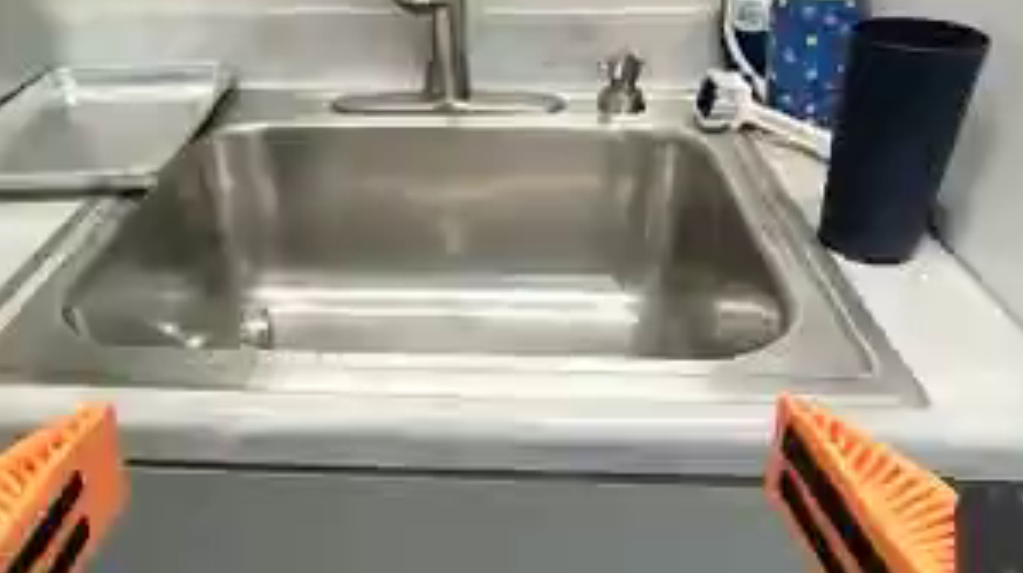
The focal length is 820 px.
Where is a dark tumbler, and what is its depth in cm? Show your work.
Position in the image: (911, 66)
Opposite edges: (850, 254), (927, 23)
Span in the image = sqrt((927 - 850)^2 + (254 - 23)^2) = 243 px
Real span: about 17.8 cm
Distance = focal length * real span / span in the image = 820 * 17.8 / 243 = 60.1 cm
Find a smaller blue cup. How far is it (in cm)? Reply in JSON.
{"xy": [822, 8], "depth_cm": 78.4}
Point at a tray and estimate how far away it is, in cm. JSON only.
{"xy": [80, 128], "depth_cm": 87.6}
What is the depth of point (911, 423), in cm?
47.0
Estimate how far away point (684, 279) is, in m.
0.832
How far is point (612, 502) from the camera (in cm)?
49.3
